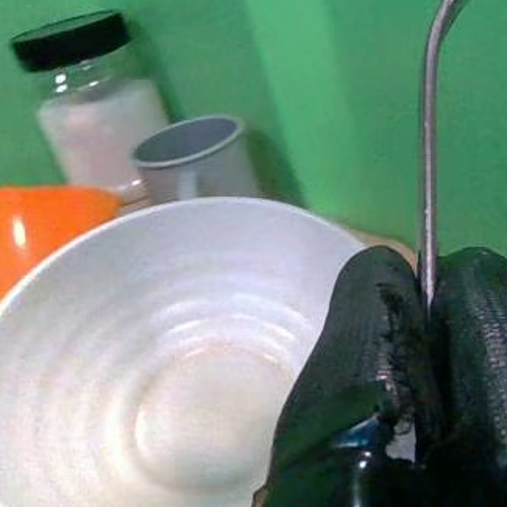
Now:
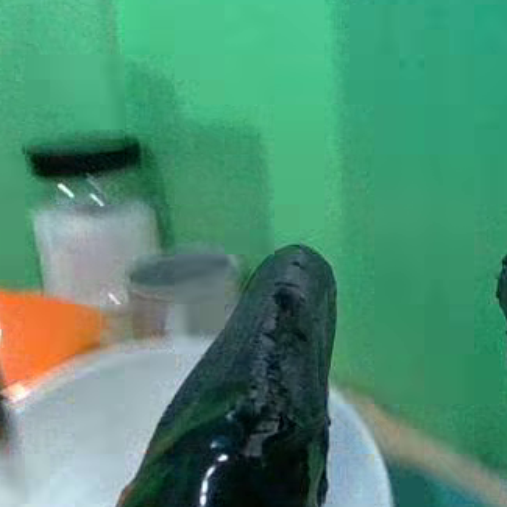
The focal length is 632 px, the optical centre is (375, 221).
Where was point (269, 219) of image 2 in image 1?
[266, 76]
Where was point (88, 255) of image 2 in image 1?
[97, 141]
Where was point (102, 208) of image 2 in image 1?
[101, 92]
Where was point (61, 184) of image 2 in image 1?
[57, 75]
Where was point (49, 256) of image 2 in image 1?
[60, 149]
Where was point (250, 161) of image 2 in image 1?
[236, 16]
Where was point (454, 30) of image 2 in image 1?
out of view
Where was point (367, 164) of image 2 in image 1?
out of view
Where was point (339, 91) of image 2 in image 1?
out of view
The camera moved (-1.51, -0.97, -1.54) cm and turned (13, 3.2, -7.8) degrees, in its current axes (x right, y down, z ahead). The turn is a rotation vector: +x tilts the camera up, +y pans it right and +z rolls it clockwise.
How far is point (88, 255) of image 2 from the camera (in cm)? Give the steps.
Same point in image 1: (97, 141)
Lens distortion: small
Corrected for the turn = (97, 141) rotated by (-13, -3.2, 7.8) degrees = (61, 244)
Shift in x = 61 - 88 = -27 px
Pixels from centre = 61 - 375 = -314 px
Depth = (focal length · move right - pixels from centre · move ahead) / shift = (632 · (-1.51) - (-314) · (-1.54)) / (-27) = (-954.32 - 483.56) / (-27) = -1437.88 / (-27) = 53.3 cm
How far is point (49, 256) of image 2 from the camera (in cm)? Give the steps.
Same point in image 1: (60, 149)
Lens distortion: small
Corrected for the turn = (60, 149) rotated by (-13, -3.2, 7.8) degrees = (21, 247)
Shift in x = 21 - 49 = -28 px
Pixels from centre = 21 - 375 = -354 px
Depth = (focal length · move right - pixels from centre · move ahead) / shift = (632 · (-1.51) - (-354) · (-1.54)) / (-28) = (-954.32 - 545.16) / (-28) = -1499.48 / (-28) = 53.6 cm
